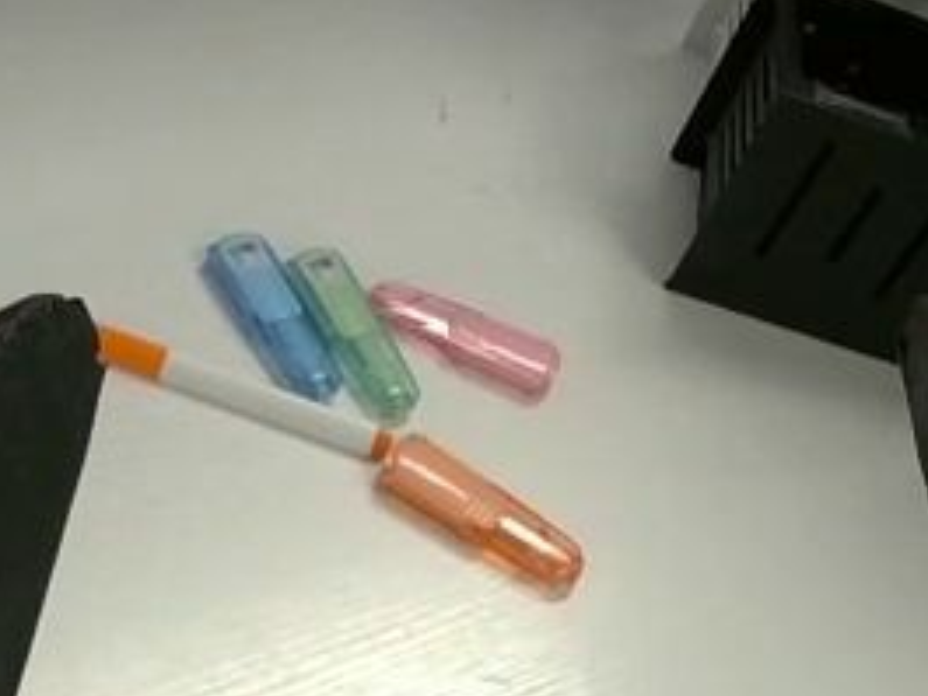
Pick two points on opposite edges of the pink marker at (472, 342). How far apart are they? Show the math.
True size ≈ 8.5 cm
Edge pixels: (372, 299), (555, 378)
Size in pixels = √((555 − 372)² + (378 − 299)²) = 199 px
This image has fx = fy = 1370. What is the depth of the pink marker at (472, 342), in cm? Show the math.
Distance = focal length × true size / size in pixels = 1370 × 8.5 / 199 = 58.5 cm
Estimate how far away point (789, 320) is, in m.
0.668
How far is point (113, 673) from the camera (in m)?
0.436
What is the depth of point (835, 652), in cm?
54.2
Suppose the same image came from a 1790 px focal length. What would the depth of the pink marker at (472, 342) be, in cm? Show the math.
Distance = focal length × true size / size in pixels = 1790 × 8.5 / 199 = 76.5 cm
